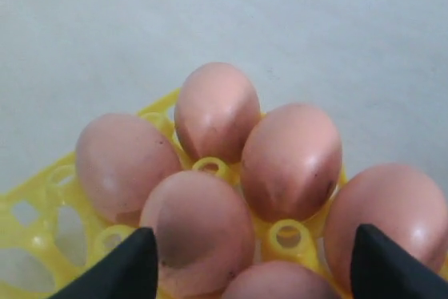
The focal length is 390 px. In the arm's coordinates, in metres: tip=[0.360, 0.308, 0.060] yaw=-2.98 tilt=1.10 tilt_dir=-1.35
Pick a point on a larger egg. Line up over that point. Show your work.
Larger egg: pixel (394, 196)
Spot straight below the gripper: (253, 256)
Offset right in the picture ≈ 0.046 m
Offset up in the picture ≈ 0.018 m
Picture right, in the arm's axes = (cos(yaw), sin(yaw)) = (cos(-2.98), sin(-2.98)) = (-0.987, -0.161)
Picture up, in the arm's axes = (-sin(yaw), cos(yaw)) = (0.161, -0.987)
Move = offset right * picture right + offset up * picture up = 0.046 * (-0.987, -0.161) + 0.018 * (0.161, -0.987) = (-0.043, -0.025) m
Goal = tip + move = (0.360, 0.308) + (-0.043, -0.025) = (0.317, 0.283) m
Length of the move = sqrt((-0.043)^2 + (-0.025)^2) = 0.050 m
Lined up before moving (within 0.02 m)? 0.050 >= 0.02, so no
